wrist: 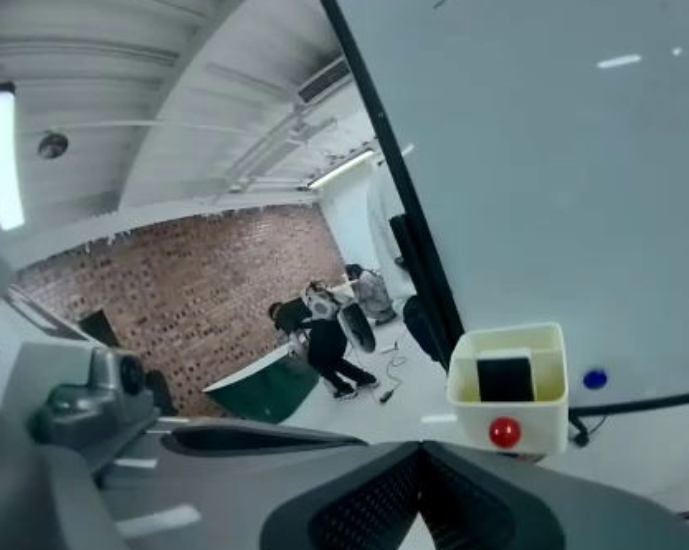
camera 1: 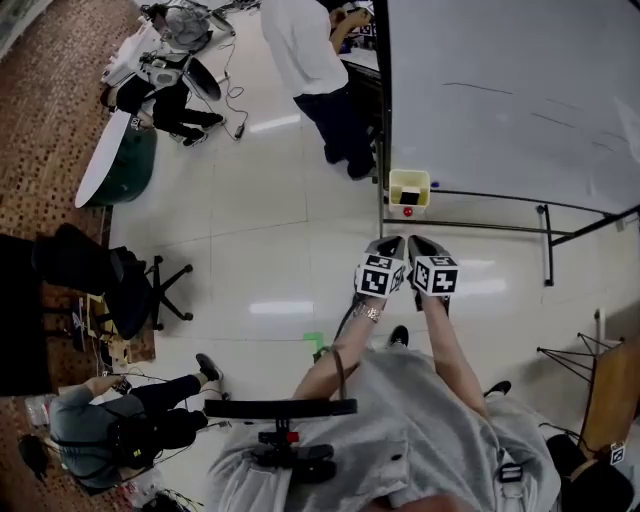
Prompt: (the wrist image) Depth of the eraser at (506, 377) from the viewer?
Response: around 18.2 centimeters

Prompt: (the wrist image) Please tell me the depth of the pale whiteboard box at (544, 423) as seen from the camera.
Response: around 14.5 centimeters

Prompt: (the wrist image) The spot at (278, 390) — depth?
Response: around 238.6 centimeters

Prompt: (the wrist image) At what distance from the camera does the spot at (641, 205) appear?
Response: around 12.4 centimeters

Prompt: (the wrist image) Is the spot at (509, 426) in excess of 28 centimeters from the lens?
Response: nope

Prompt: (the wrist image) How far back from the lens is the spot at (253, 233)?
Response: around 351.4 centimeters

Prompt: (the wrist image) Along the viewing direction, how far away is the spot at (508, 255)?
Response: around 22.9 centimeters

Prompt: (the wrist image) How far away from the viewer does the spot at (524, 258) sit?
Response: around 21.8 centimeters

